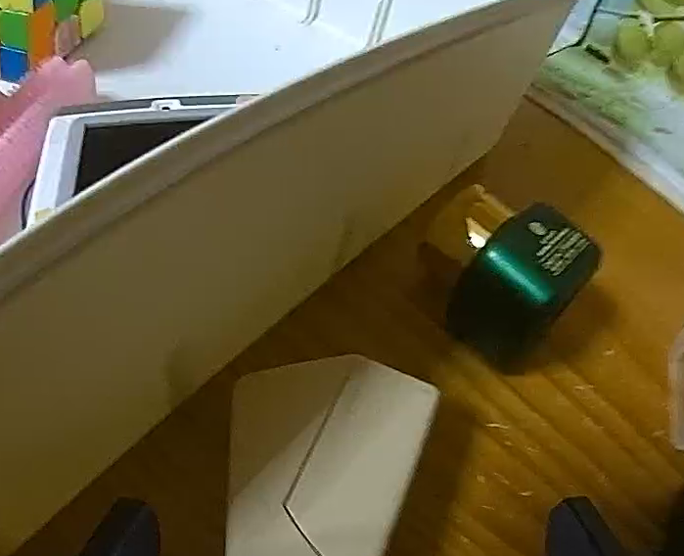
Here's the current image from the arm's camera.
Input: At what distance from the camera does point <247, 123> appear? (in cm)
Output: 8.6 cm or so.
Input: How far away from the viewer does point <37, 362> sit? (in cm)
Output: Looks like 7.9 cm.
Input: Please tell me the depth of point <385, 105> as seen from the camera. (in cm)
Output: I'd estimate 12.1 cm.
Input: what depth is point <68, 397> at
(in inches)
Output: Close to 3.7 in.
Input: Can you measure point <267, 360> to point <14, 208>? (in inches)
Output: Approximately 3.5 in.
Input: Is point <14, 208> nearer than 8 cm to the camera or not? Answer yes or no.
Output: no
